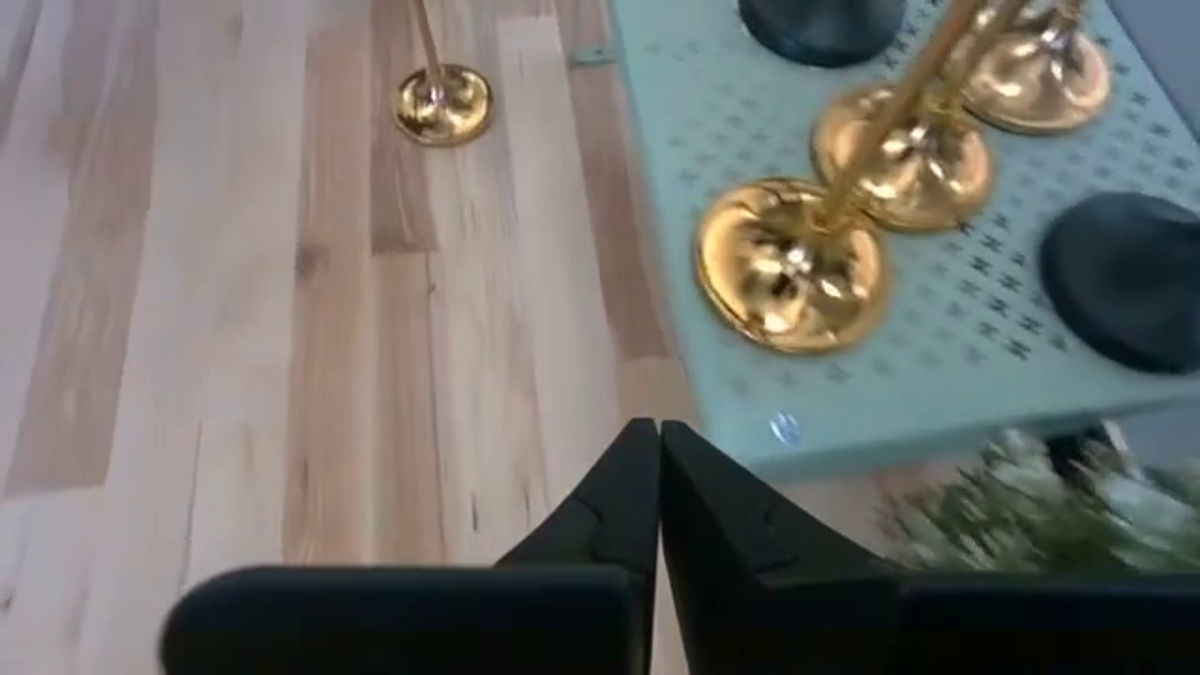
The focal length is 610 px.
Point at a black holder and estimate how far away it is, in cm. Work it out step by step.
Position in the image: (831, 34)
Edges: (752, 33), (895, 33)
Apparent size = 895 - 752 = 143 px
Real size ≈ 5.8 cm
Depth = focal length * real size / apparent size = 610 * 5.8 / 143 = 24.7 cm
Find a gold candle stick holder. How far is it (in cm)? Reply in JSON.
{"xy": [927, 184], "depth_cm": 20.8}
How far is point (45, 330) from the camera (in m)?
0.329
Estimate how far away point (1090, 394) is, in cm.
19.4
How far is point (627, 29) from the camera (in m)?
0.247
